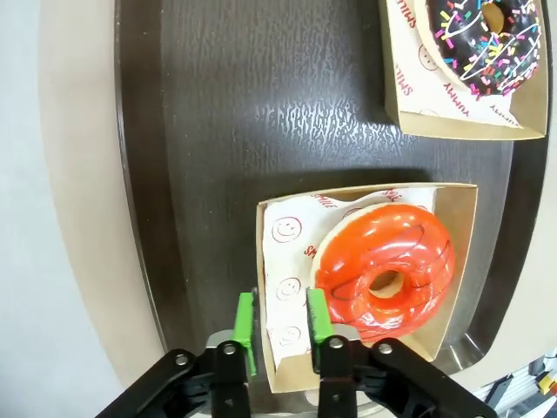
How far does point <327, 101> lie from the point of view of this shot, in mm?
171

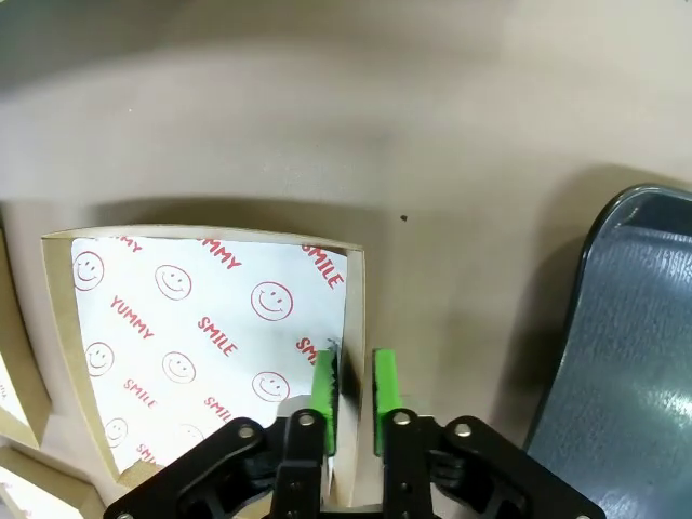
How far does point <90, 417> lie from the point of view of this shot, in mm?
165

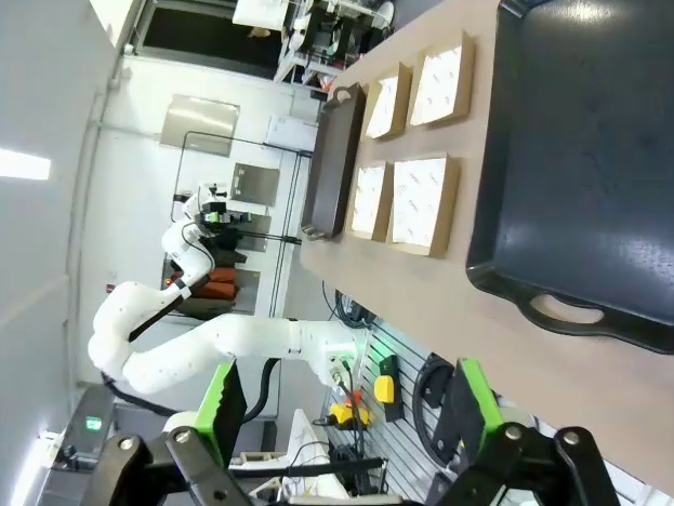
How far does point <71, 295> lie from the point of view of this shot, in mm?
3326

